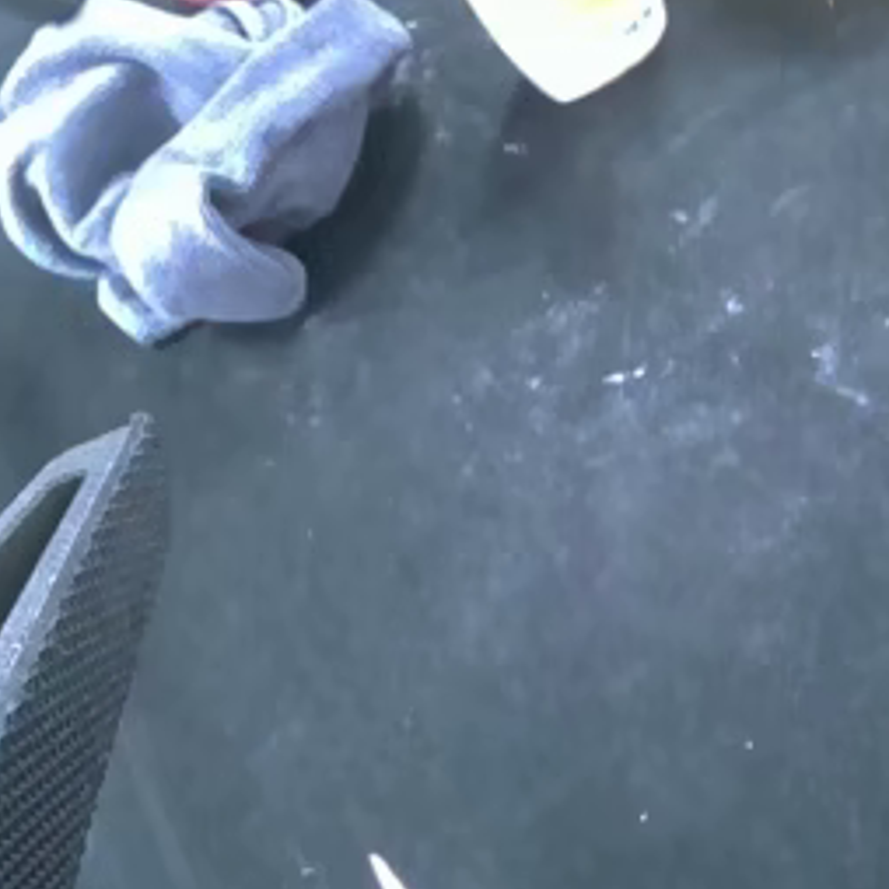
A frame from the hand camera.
**Question:** 7.7 in of clearance, enough for the grey cloth? Yes or no?
**Answer:** yes

**Question:** I'd like the distance from the camera to the grey cloth. Answer in inches.
**Answer:** 13.1 in

